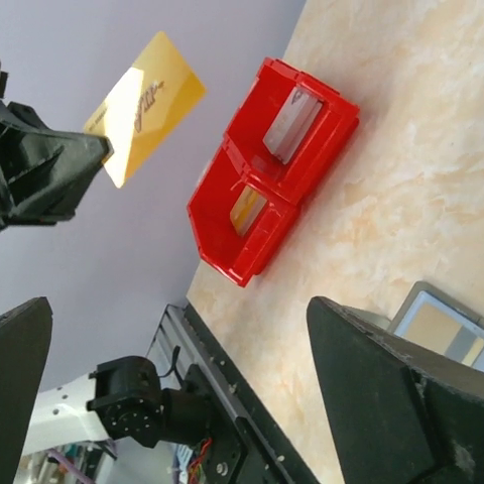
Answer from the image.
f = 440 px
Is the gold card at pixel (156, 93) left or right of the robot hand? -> Pretty sure it's left.
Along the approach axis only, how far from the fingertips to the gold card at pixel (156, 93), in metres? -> About 0.163 metres along the axis.
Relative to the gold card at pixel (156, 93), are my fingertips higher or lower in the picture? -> In the picture, the fingertips appear lower than the gold card at pixel (156, 93).
